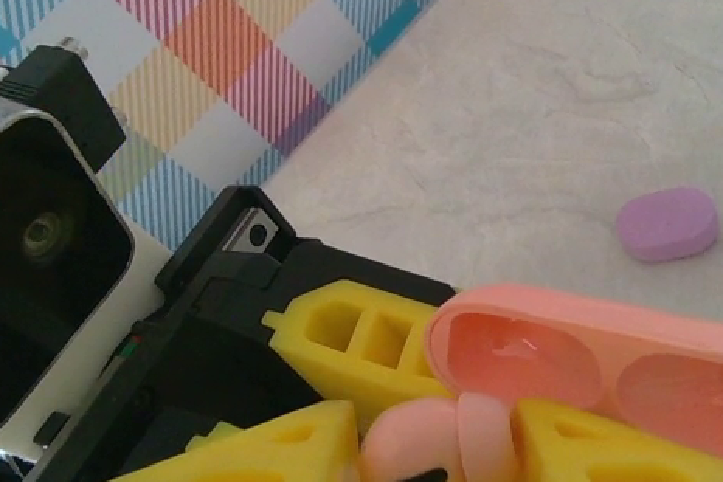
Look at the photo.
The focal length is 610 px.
To land on the salmon charging case seen at 720,389, should the lilac rounded pebble move up or down on screen? down
fingertips past the lilac rounded pebble after moving the gripper 17 cm forward? no
depth relative to the camera, the salmon earbud vs the lilac rounded pebble: farther or closer? closer
Looking at this shot, are the fingertips on the left side of the lilac rounded pebble? yes
To bring the salmon earbud to the lilac rounded pebble, is the motion to the right or to the left in the image? right
If the salmon charging case seen at 720,389 stays put, does the lilac rounded pebble need a nudge closer to the camera or farther from the camera to meet it? closer
hey, is the gripper to the right of the salmon charging case seen at 720,389 right now? no
